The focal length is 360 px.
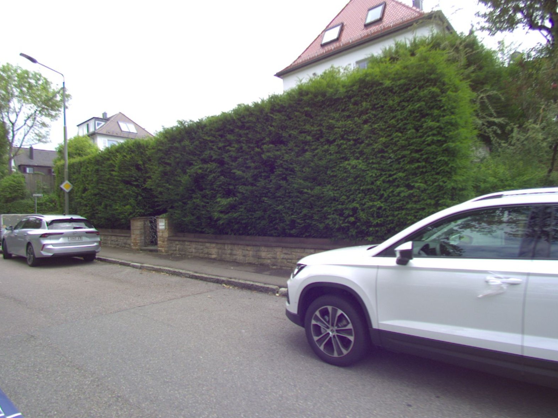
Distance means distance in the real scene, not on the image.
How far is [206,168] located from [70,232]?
172 inches

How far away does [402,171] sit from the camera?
6.40 meters

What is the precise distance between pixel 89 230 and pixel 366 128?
8.46 meters

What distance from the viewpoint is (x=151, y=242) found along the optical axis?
12.9 metres

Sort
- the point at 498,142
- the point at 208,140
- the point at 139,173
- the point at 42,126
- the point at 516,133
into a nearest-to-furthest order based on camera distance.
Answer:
the point at 516,133 → the point at 498,142 → the point at 208,140 → the point at 139,173 → the point at 42,126

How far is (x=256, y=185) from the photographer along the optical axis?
856cm

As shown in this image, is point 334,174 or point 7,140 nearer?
point 334,174

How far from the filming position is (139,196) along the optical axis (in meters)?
12.6

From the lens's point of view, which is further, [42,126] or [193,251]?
[42,126]

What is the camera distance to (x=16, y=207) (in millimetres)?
30153

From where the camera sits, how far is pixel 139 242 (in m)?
12.4

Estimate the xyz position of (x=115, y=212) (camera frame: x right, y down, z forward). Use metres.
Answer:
(-6.01, 0.11, 12.93)

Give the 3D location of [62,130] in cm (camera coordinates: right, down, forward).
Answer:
(-1015, -361, 1638)

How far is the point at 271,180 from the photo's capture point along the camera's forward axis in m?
8.63

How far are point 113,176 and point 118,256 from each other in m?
3.46

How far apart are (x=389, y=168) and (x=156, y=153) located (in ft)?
24.9

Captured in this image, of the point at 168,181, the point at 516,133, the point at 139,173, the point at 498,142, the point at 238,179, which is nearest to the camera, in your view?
the point at 516,133

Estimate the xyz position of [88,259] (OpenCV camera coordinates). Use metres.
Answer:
(-6.06, 1.57, 11.13)

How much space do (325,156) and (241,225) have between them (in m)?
3.02

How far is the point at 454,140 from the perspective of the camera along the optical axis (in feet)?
19.3

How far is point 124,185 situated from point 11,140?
27530 mm

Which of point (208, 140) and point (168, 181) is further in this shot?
point (168, 181)

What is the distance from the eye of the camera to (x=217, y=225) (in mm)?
10050
